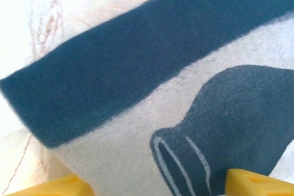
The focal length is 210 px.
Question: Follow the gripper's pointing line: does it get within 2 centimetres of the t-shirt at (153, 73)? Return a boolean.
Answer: False

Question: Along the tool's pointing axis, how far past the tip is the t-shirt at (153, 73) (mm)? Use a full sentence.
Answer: Along where the gripper points, the separation between its tips and the t-shirt at (153, 73) is 10 millimetres.

